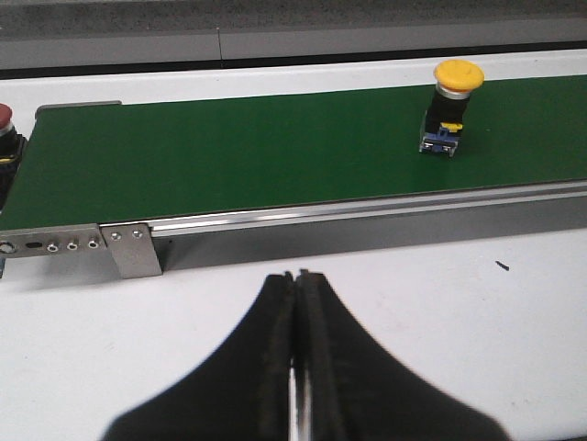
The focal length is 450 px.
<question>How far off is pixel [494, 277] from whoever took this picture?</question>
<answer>Pixel [494, 277] sits about 39.2 cm away.</answer>
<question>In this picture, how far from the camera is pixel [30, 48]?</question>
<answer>55.3 cm from the camera.</answer>
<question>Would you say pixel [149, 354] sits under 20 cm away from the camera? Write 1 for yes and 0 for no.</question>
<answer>0</answer>
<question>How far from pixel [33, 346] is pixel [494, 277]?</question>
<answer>Roughly 37.6 cm.</answer>
